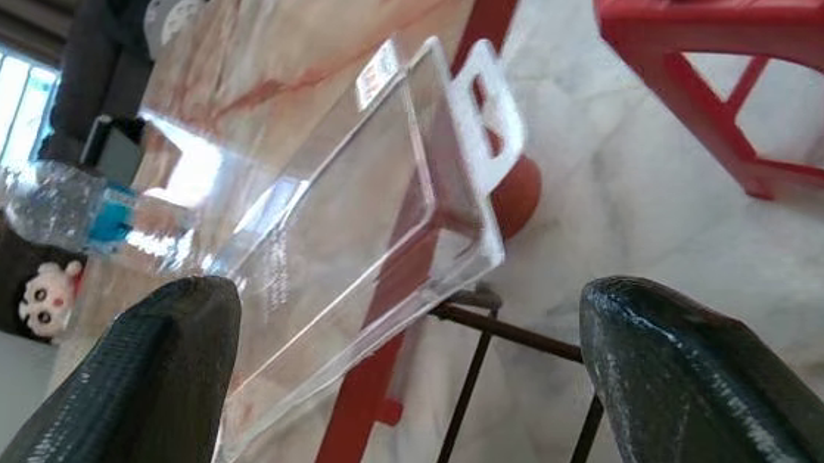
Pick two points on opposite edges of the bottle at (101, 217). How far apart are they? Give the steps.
True size ≈ 4.7 cm
Edge pixels: (92, 252), (110, 183)
Apparent size = sqrt((110 - 92)^2 + (252 - 183)^2) = 71 px
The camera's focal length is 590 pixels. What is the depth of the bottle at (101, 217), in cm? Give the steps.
Distance = focal length * true size / apparent size = 590 * 4.7 / 71 = 39.1 cm
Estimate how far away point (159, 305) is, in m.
0.078
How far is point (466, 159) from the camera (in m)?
0.185
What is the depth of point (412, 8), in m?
0.240
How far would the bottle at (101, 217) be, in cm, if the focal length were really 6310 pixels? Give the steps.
Distance = focal length * true size / apparent size = 6310 * 4.7 / 71 = 417.7 cm
